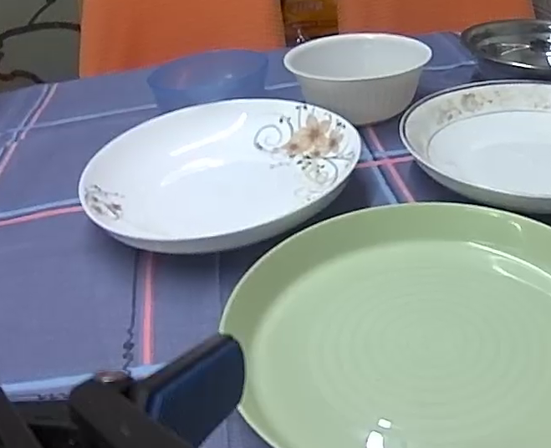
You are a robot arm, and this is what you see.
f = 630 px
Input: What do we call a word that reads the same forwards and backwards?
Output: A word that reads the same in both directions is called a palindrome.
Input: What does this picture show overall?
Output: Several plates and bowls are set out on a cloth-covered table, with part of a dark gripper at the lower left.
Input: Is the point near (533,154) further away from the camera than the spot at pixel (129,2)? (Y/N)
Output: N
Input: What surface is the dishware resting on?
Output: A table with a blue-purple striped cloth
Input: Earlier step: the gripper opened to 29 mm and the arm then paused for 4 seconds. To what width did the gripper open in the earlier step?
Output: The gripper opened to 29 mm.
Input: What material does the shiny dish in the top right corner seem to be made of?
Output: Shiny metal, likely steel
